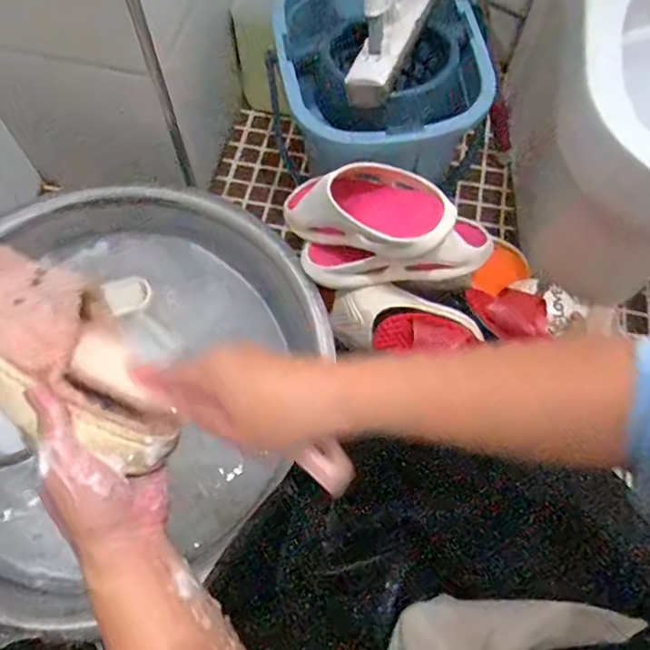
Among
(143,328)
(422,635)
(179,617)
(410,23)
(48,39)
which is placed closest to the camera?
(179,617)

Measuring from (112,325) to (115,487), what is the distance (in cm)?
13.1

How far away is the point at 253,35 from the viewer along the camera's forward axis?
1001 millimetres

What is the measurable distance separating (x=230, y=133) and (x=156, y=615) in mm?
960

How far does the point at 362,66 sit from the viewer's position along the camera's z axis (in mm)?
650

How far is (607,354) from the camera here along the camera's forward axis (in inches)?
11.18

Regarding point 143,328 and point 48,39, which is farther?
point 48,39

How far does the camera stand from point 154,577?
0.316 metres

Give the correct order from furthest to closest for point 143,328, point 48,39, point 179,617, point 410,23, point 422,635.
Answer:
point 48,39 → point 143,328 → point 410,23 → point 422,635 → point 179,617

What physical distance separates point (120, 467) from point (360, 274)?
468 mm

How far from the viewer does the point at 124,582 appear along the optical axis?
30.8 centimetres

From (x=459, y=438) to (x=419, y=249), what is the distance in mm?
346

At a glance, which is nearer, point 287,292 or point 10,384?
point 10,384

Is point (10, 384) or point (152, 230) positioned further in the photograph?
point (152, 230)

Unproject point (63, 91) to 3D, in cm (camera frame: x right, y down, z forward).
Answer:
(-45.0, -40.1, 91.8)

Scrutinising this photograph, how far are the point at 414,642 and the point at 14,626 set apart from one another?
0.467 metres

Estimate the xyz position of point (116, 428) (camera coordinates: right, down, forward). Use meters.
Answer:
(-0.130, 0.065, 0.335)

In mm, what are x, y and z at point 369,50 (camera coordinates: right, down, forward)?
(55, -334, 650)

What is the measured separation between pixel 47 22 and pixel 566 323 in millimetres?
939

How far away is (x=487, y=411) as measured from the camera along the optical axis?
0.331 m

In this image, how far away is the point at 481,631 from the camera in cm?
40.1

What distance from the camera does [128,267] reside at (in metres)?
0.826

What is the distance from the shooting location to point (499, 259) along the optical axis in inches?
34.18
